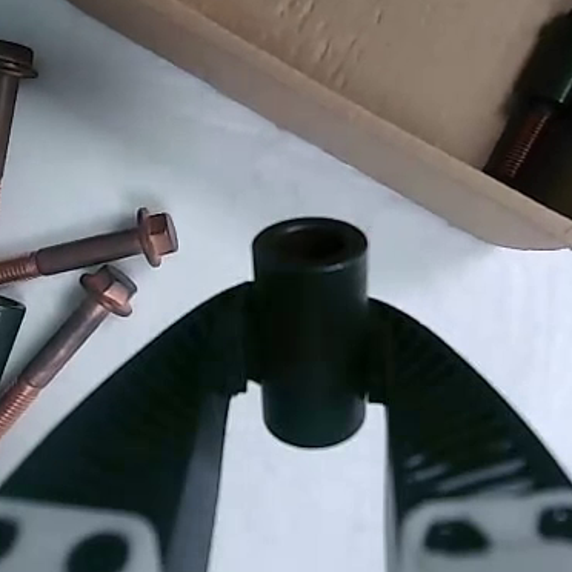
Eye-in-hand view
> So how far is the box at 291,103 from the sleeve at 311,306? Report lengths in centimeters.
Roughly 10.9 centimetres in a straight line.
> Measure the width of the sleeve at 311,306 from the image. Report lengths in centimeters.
That'd be about 1.9 centimetres.
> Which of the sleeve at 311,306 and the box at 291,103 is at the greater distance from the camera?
The box, it's more distant.
